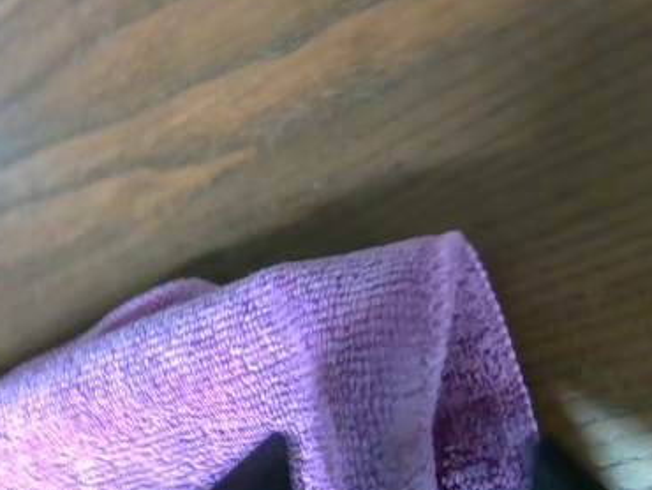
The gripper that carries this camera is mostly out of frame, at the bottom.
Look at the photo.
### Please say distance from gripper finger tip until the cloth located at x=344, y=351. Report lengths in centimeters. Tell me briefly.
My estimate: 2.3 cm.

